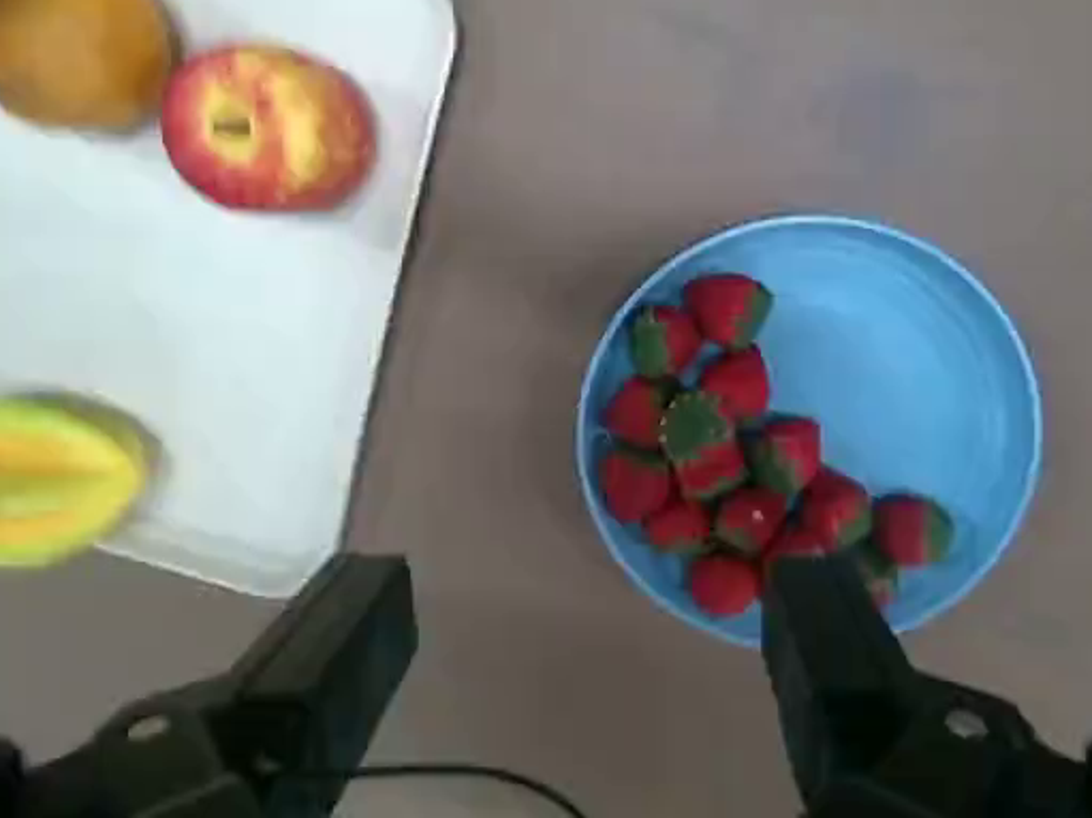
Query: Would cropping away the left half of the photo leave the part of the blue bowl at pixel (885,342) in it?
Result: Yes.
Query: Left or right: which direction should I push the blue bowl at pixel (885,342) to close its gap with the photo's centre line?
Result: Left.
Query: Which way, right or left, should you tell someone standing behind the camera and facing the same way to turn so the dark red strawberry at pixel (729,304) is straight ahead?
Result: Right.
